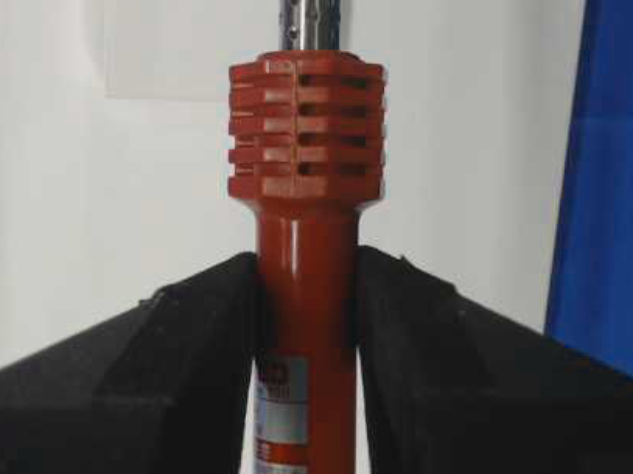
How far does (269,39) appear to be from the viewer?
0.281m

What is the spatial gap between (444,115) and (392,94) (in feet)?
0.058

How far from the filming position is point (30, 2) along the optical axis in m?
0.272

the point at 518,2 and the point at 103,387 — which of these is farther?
the point at 518,2

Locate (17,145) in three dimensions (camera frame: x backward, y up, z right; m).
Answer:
(-0.282, 0.026, -0.083)

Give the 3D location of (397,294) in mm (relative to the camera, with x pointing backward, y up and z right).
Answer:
(-124, -7, 10)

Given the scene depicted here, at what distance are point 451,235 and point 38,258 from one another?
0.126 meters

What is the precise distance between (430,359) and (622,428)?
0.022 metres

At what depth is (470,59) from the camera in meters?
0.302

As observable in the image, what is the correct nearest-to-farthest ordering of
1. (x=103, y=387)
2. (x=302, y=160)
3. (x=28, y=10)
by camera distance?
(x=103, y=387), (x=302, y=160), (x=28, y=10)

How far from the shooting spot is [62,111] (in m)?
0.282

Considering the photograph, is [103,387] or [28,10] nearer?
[103,387]

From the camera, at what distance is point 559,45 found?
307mm

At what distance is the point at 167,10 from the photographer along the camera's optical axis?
10.71 inches

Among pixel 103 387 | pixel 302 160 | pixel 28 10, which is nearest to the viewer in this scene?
pixel 103 387

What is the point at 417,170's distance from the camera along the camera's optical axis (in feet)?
1.012

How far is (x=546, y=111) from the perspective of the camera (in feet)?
1.024

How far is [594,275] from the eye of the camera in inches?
13.18

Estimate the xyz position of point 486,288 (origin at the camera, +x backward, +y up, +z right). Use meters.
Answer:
(-0.324, -0.016, 0.054)

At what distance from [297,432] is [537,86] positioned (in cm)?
18.5

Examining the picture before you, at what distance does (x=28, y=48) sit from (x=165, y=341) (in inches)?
7.55

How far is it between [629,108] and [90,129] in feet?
0.546
